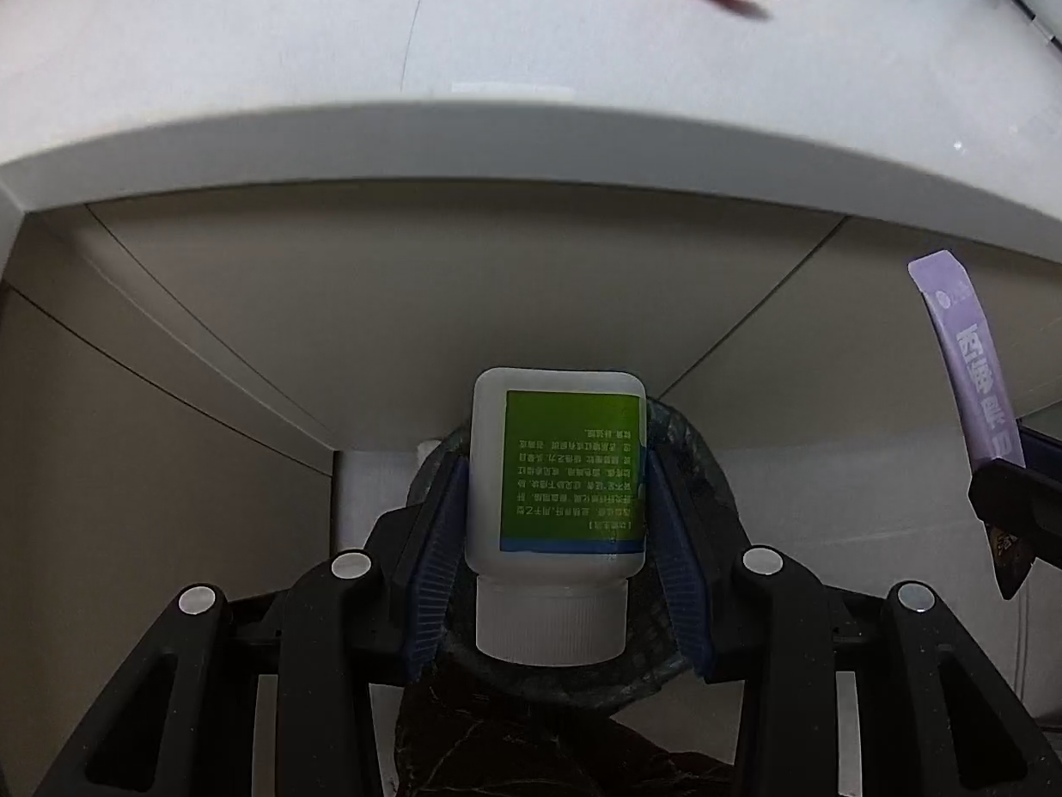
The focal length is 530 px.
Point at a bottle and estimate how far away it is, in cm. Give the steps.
Location: (556, 464)
Endpoints: (468, 514), (644, 522)
Size in pixels = √((644 − 468)² + (522 − 514)²) = 176 px
Real size ≈ 3.7 cm
Distance from the camera = focal length × real size / size in pixels = 530 × 3.7 / 176 = 11.1 cm
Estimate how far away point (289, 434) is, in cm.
60.4
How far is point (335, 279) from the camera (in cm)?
28.0
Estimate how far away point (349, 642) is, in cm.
6.3
